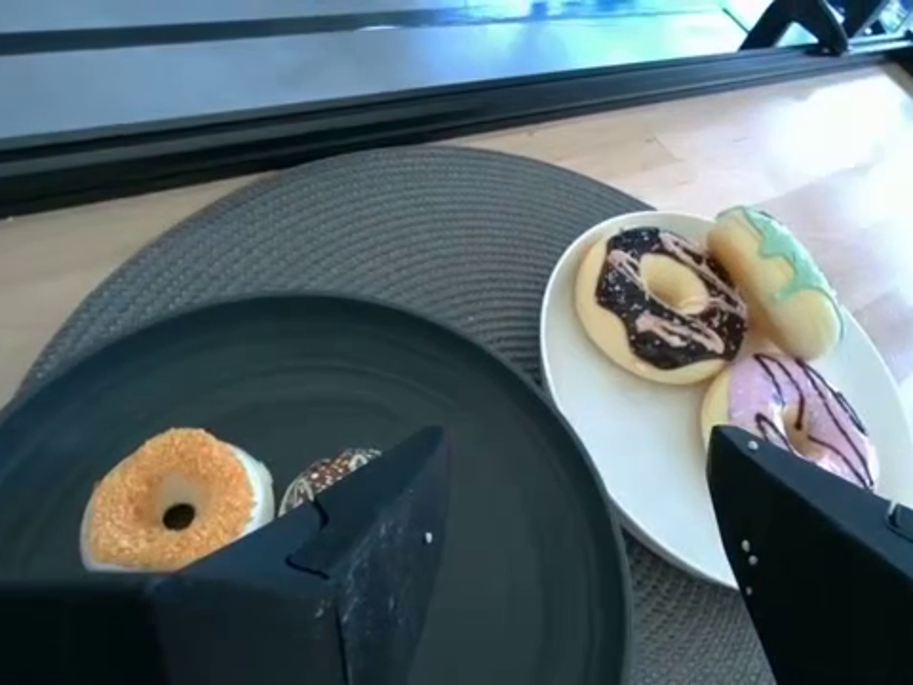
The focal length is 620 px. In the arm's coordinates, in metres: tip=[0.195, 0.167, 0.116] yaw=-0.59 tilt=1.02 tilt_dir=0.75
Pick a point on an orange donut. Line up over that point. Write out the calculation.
Orange donut: at (177, 499)
Where the gripper would land: (425, 612)
Error right in the picture ≈ -0.080 m
Error up in the picture ≈ 0.020 m
Picture right, in the arm's axes = (cos(yaw), sin(yaw)) = (cos(-0.59), sin(-0.59)) = (0.831, -0.556)
Picture up, in the arm's axes = (-sin(yaw), cos(yaw)) = (0.556, 0.831)
Move = error right × picture right + error up × picture up = -0.080 × (0.831, -0.556) + 0.020 × (0.556, 0.831) = (-0.055, 0.061) m
Target = tip + move = (0.195, 0.167) + (-0.055, 0.061) = (0.140, 0.228) m
Distance to move = √((-0.055)² + 0.061²) = 0.082 m
Already lined up (within 0.02 m)? 0.082 ≥ 0.02, so no
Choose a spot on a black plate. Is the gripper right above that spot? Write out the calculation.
Black plate: at (480, 438)
Where the gripper would land: (425, 612)
Error right in the picture ≈ 0.011 m
Error up in the picture ≈ 0.058 m
Picture right, in the arm's axes = (cos(yaw), sin(yaw)) = (cos(-0.59), sin(-0.59)) = (0.831, -0.556)
Picture up, in the arm's axes = (-sin(yaw), cos(yaw)) = (0.556, 0.831)
Move = error right × picture right + error up × picture up = 0.011 × (0.831, -0.556) + 0.058 × (0.556, 0.831) = (0.041, 0.042) m
Target = tip + move = (0.195, 0.167) + (0.041, 0.042) = (0.236, 0.209) m
Distance to move = √(0.041² + 0.042²) = 0.059 m
Lined up (within 0.02 m)? 0.059 ≥ 0.02, so no
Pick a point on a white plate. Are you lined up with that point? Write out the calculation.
White plate: at (674, 524)
Where the gripper would land: (425, 612)
Error right in the picture ≈ 0.088 m
Error up in the picture ≈ 0.035 m
Picture right, in the arm's axes = (cos(yaw), sin(yaw)) = (cos(-0.59), sin(-0.59)) = (0.831, -0.556)
Picture up, in the arm's axes = (-sin(yaw), cos(yaw)) = (0.556, 0.831)
Move = error right × picture right + error up × picture up = 0.088 × (0.831, -0.556) + 0.035 × (0.556, 0.831) = (0.093, -0.020) m
Target = tip + move = (0.195, 0.167) + (0.093, -0.020) = (0.288, 0.147) m
Distance to move = √(0.093² + (-0.020)²) = 0.095 m
Lined up (within 0.02 m)? 0.095 ≥ 0.02, so no
